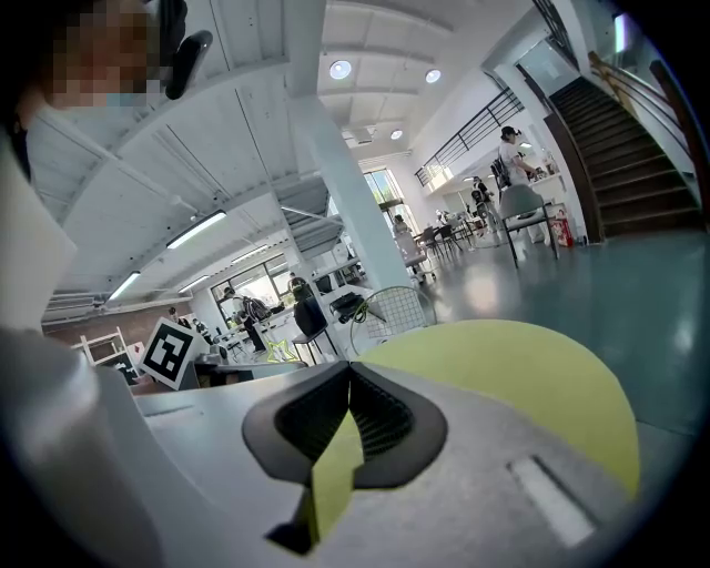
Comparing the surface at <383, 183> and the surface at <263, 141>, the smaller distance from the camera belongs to the surface at <263, 141>.
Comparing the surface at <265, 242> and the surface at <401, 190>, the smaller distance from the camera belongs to the surface at <265, 242>.
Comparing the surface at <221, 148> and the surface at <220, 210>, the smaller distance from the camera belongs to the surface at <221, 148>.
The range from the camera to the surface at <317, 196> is 6ft.
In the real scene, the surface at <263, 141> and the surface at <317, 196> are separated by 3ft, point to point.
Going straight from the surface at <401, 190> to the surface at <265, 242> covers 17ft.
